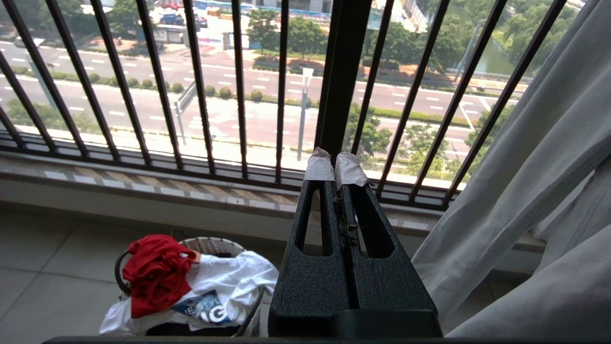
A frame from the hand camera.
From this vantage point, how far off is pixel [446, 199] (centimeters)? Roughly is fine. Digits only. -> 125
